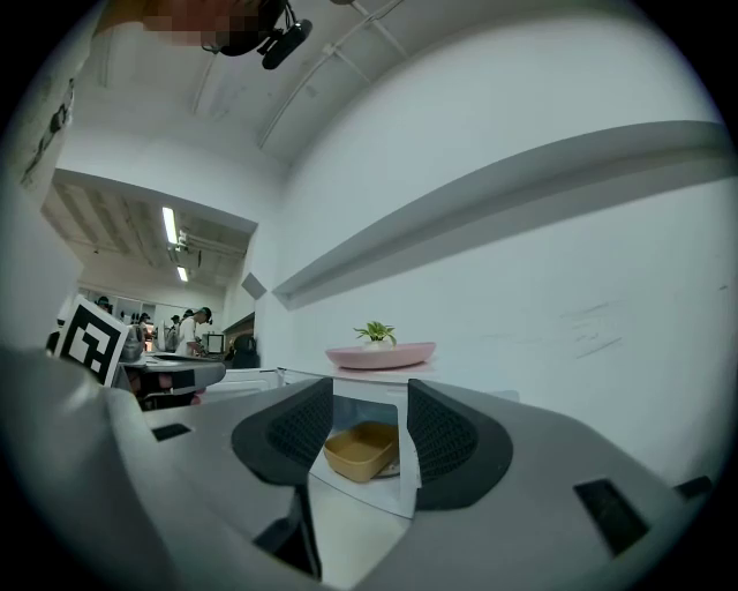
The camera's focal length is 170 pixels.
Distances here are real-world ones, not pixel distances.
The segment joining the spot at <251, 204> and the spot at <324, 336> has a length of 1.449 metres.
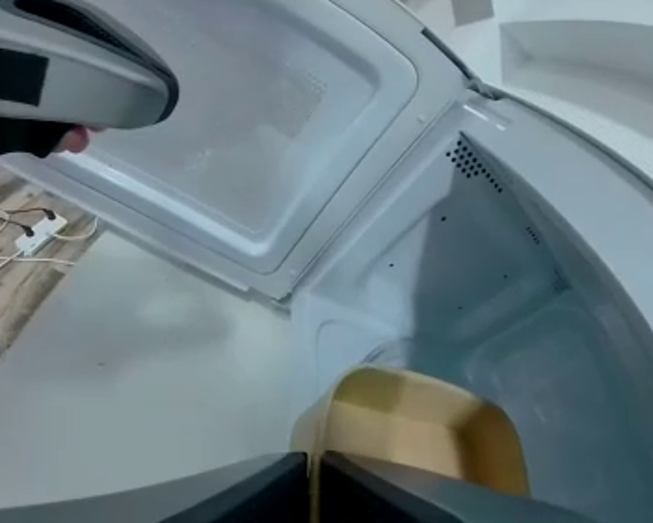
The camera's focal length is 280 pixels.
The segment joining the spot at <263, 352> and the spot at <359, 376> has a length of 0.131 metres.
